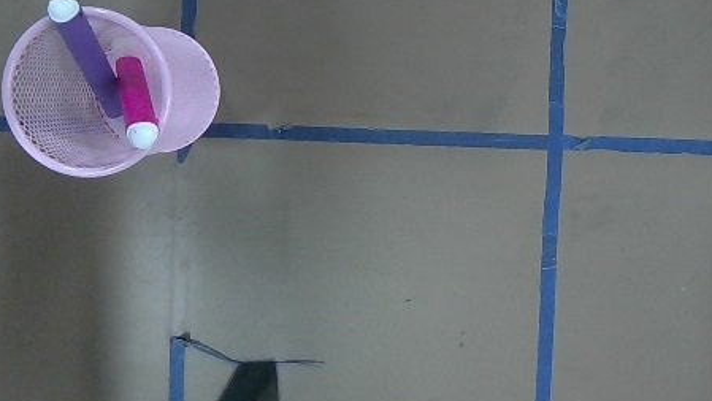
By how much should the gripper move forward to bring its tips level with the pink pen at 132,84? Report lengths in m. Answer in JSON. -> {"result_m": 0.239}
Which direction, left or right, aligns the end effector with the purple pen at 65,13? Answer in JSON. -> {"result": "left"}
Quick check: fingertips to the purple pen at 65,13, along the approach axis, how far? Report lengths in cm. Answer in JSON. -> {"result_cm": 19.4}
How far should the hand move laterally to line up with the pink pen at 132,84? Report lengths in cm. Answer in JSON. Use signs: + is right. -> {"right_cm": -17.9}
